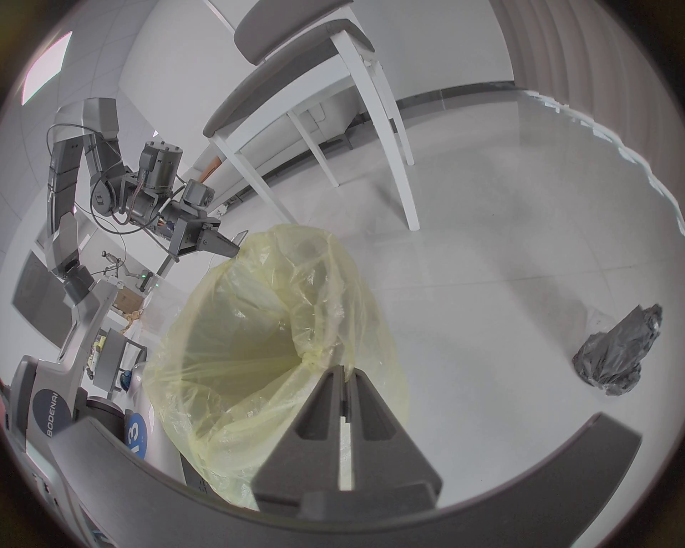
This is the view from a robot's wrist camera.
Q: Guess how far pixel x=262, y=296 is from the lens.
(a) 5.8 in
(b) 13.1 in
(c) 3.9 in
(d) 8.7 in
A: d
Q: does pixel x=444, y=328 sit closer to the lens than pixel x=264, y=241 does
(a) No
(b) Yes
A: a
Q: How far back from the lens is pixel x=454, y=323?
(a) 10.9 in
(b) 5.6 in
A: a
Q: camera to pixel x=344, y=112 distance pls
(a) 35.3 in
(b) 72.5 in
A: a
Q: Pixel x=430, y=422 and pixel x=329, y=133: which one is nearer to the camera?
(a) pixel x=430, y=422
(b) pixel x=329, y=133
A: a
